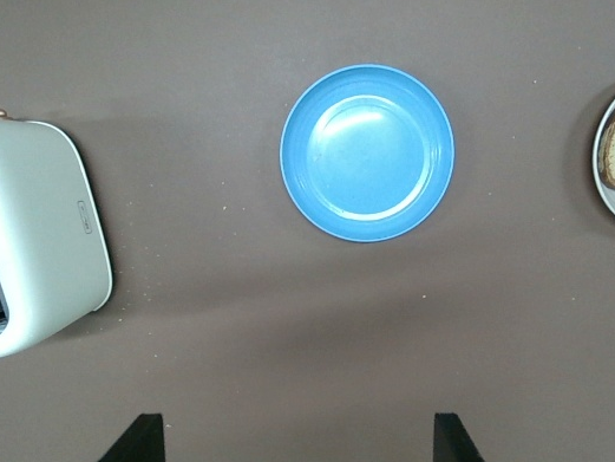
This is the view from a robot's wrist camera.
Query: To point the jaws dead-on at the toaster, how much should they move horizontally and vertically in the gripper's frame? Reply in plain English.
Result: Lining the jaws up with the toaster requires a translation of 263 mm to the left and 20 mm up.
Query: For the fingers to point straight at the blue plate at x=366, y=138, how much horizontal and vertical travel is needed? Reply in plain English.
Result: The gripper is lined up with the blue plate once it moves 52 mm to the right and 158 mm up.
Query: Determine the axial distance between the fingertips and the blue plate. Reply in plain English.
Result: Depth-wise, along the approach, the blue plate lies in front of the fingers by 384 mm.
